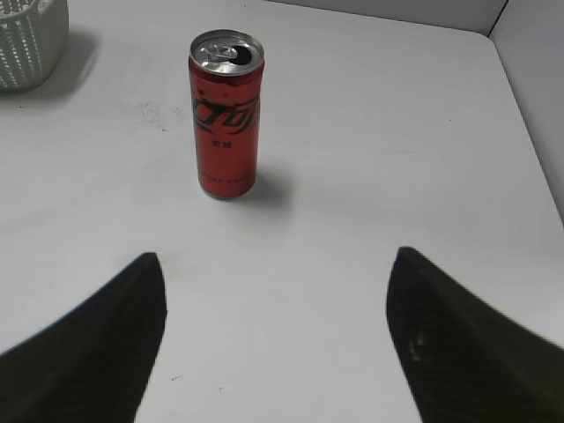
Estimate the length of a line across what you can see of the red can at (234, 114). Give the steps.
Physical size ≈ 5.0 cm
Edges: (193, 114), (259, 114)
Size in pixels = 259 − 193 = 66 px
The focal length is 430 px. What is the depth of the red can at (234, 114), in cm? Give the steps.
Distance from the camera = focal length × physical size / size in pixels = 430 × 5.0 / 66 = 32.6 cm
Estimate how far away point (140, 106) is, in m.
0.467
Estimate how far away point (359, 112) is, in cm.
49.5
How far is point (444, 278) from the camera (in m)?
0.101
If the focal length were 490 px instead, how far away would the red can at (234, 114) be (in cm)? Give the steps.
Distance from the camera = focal length × physical size / size in pixels = 490 × 5.0 / 66 = 37.1 cm
